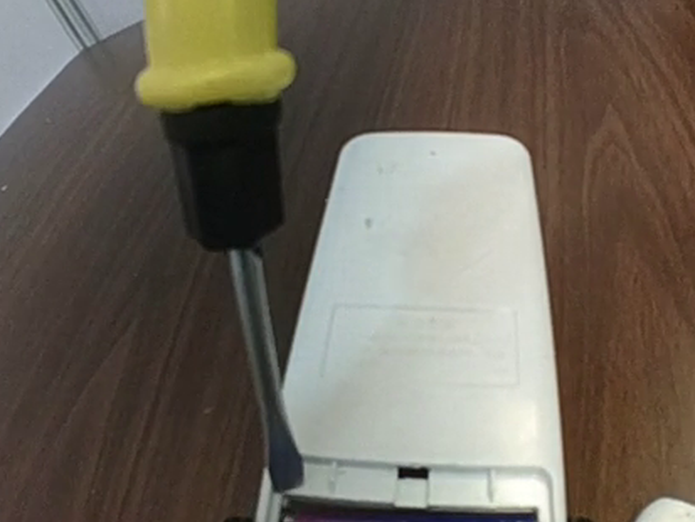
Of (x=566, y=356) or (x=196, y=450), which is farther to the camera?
(x=196, y=450)

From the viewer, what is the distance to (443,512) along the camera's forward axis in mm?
87

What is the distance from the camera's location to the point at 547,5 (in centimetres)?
26.5

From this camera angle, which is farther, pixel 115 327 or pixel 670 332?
pixel 115 327

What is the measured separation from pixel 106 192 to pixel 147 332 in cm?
14.2

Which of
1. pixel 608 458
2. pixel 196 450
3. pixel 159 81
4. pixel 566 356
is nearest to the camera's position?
pixel 159 81

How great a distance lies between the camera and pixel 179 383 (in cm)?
18.6

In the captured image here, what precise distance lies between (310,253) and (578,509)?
0.127 m

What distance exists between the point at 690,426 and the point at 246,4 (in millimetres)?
123

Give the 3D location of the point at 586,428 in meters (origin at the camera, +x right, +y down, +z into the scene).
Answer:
(0.056, 0.040, 0.120)

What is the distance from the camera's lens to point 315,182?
0.762ft

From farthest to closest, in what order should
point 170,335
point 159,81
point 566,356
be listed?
1. point 170,335
2. point 566,356
3. point 159,81

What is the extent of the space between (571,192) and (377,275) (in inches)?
3.36

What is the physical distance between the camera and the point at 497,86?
0.750 ft

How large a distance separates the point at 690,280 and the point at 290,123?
0.203 metres

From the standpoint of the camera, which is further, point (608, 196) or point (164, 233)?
point (164, 233)

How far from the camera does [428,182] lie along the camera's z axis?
0.141m

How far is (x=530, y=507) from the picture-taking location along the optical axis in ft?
0.277

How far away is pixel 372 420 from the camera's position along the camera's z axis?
0.100 metres

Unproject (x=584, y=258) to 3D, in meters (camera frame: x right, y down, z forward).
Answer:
(0.068, -0.001, 0.153)

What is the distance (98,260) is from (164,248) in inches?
1.88

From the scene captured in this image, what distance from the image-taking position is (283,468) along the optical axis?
9.1 centimetres

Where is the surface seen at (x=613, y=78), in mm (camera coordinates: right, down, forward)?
(107, -75, 203)
